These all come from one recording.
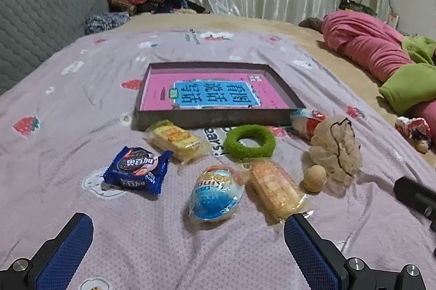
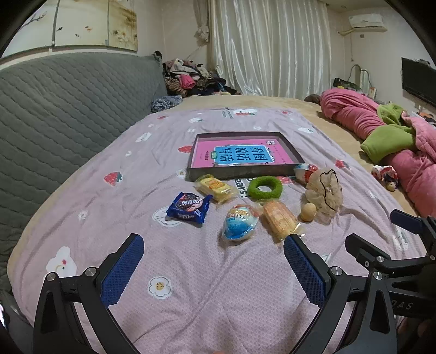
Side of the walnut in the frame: right.
